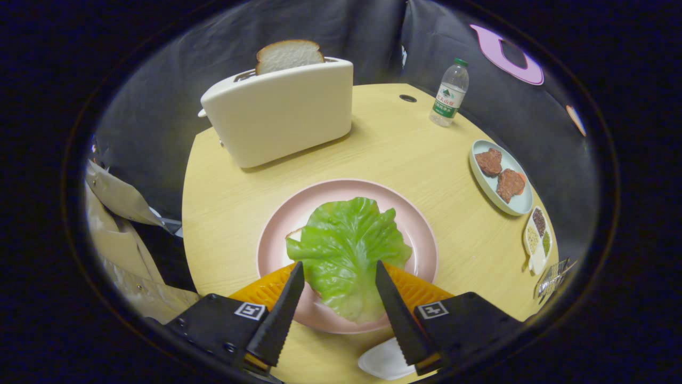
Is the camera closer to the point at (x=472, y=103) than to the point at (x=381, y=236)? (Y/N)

N

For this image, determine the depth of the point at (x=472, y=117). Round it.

Close to 44 centimeters.

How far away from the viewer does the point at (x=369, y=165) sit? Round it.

Looks like 28 centimeters.

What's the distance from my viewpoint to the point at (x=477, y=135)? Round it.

36 centimeters from the camera.

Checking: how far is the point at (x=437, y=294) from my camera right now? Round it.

Around 8 centimeters.

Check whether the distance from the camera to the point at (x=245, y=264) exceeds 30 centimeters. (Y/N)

N

